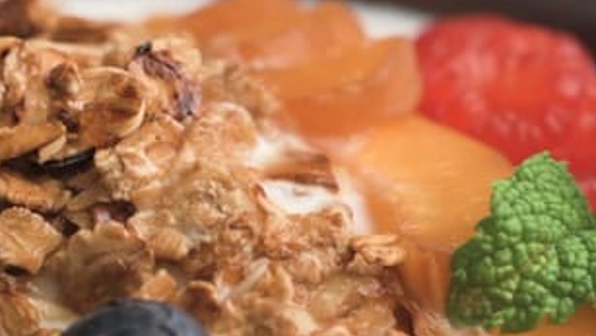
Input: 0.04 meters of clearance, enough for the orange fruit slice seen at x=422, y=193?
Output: yes
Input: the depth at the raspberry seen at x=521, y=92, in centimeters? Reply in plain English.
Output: The estimated depth of the raspberry seen at x=521, y=92 from the camera is 25.1 centimeters.
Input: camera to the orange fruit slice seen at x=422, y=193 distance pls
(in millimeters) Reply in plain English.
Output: The z-distance from the camera to the orange fruit slice seen at x=422, y=193 is 224 millimeters.
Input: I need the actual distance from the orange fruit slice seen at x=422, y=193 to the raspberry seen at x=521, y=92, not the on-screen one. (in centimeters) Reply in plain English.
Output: The straight-line distance between the orange fruit slice seen at x=422, y=193 and the raspberry seen at x=521, y=92 is 3.0 centimeters.
